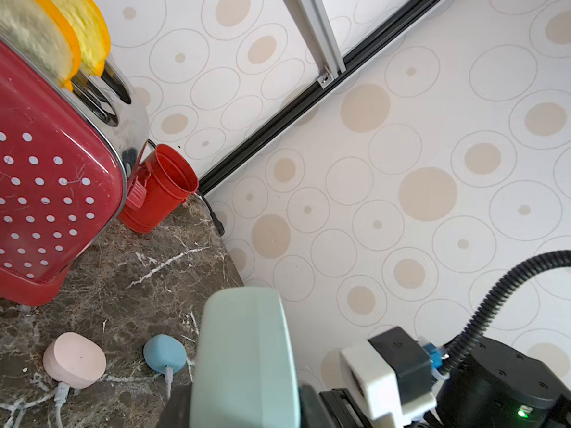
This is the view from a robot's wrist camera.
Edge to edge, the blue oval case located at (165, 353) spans 6 cm.
